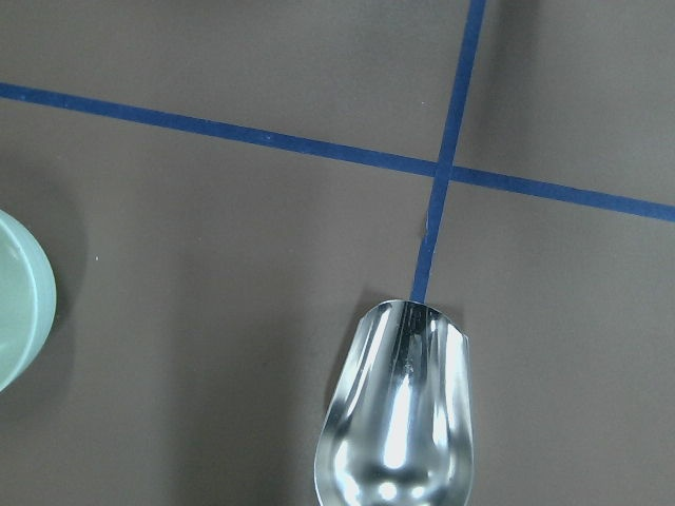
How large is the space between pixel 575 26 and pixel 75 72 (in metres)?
0.332

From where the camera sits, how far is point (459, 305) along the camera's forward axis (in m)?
0.327

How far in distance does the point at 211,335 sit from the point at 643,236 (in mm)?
297

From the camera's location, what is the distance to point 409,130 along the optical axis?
0.323 meters

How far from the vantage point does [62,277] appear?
336 mm

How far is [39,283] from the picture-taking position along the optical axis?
0.302 metres

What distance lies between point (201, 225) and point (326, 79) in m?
0.128

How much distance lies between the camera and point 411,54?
32.0 centimetres

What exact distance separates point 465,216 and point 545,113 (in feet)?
0.278

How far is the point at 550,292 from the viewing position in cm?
32.5

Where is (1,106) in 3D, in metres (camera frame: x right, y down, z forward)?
(-0.230, -0.099, 0.331)

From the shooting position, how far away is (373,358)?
0.314 m

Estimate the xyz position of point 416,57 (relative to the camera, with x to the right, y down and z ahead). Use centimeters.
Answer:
(5.1, -12.8, 32.0)

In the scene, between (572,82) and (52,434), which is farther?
(52,434)

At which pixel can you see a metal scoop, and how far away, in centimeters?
(400, 421), 30.7 centimeters

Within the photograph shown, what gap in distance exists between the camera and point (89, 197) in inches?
13.09
